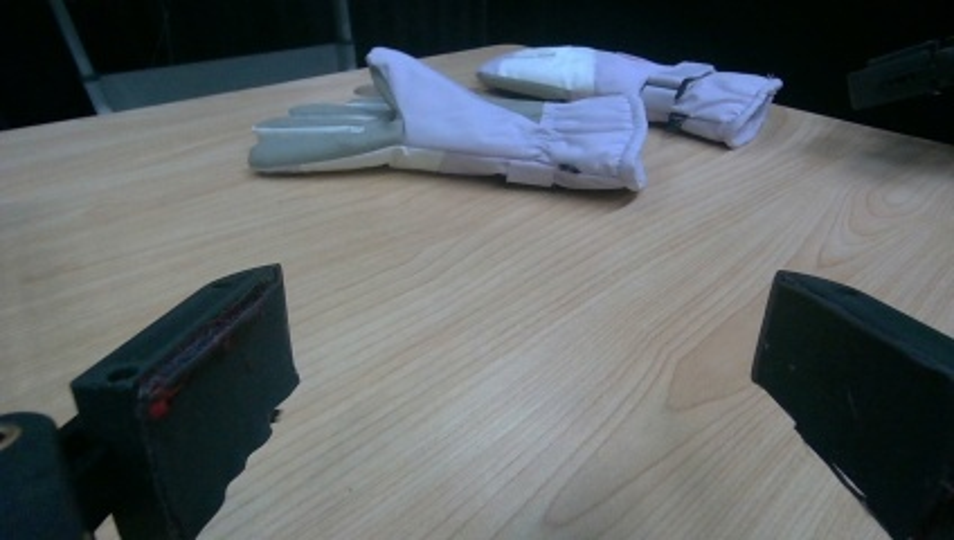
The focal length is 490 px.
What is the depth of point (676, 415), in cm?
15.9
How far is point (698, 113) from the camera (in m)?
0.35
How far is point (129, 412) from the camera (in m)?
0.05
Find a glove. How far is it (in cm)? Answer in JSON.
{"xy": [568, 145], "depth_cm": 27.6}
